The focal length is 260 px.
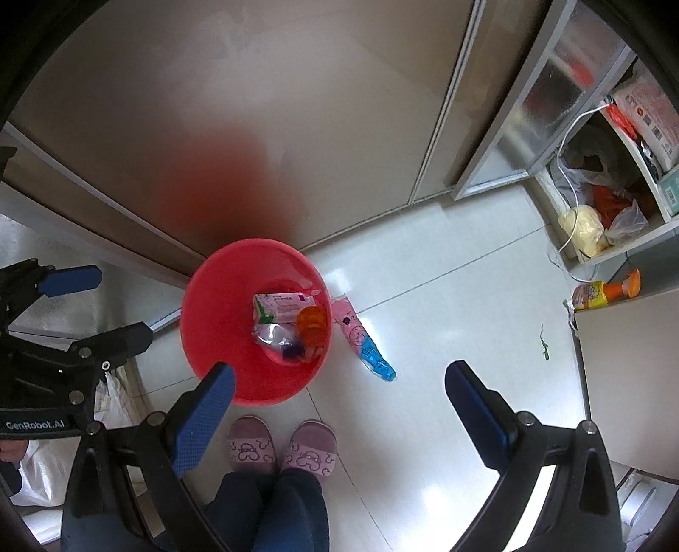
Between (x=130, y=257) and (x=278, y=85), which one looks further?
(x=130, y=257)

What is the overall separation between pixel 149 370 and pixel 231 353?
1.184 feet

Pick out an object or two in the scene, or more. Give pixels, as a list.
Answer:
- white bag [38,467]
- orange spray bottle [602,291]

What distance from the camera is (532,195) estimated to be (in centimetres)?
58.3

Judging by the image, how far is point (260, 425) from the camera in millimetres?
486

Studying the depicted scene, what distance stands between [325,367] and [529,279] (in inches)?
21.91

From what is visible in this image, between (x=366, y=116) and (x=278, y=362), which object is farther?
(x=278, y=362)

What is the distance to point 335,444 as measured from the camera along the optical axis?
0.474m

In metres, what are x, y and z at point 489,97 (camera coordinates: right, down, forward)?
(0.202, -0.261, 0.237)

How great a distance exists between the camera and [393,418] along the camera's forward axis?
501 millimetres

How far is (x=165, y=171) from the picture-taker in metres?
0.183

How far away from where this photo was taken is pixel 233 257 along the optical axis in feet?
1.129

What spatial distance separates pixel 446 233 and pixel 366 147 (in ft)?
1.182

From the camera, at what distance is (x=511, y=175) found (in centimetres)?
50.0

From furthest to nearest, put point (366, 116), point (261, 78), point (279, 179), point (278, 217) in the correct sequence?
1. point (278, 217)
2. point (279, 179)
3. point (366, 116)
4. point (261, 78)

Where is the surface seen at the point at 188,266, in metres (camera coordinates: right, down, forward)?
(-0.244, -0.038, 0.363)

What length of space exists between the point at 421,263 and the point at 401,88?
40.6 cm

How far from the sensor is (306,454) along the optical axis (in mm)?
447
